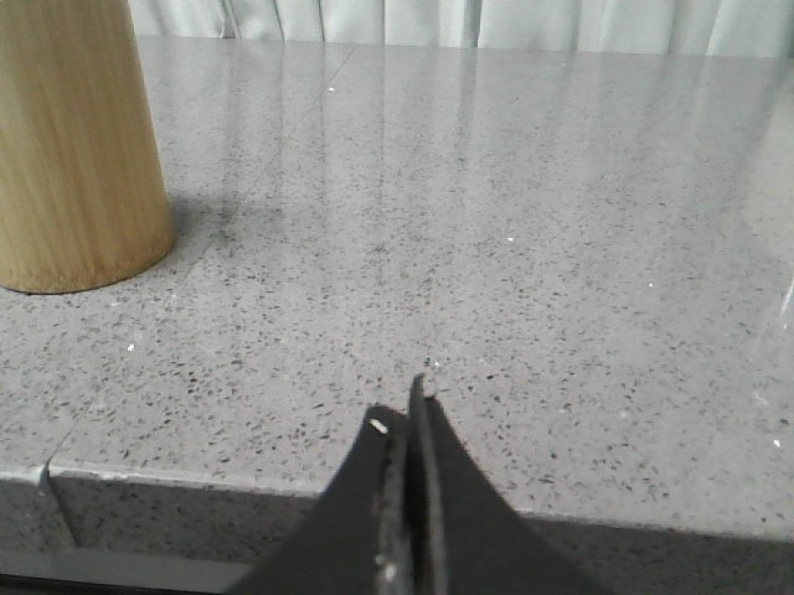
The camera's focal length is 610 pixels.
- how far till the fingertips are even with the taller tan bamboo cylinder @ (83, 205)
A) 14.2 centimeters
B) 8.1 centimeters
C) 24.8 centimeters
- A) 14.2 centimeters
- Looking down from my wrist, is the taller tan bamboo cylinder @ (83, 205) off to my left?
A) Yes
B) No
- A) Yes
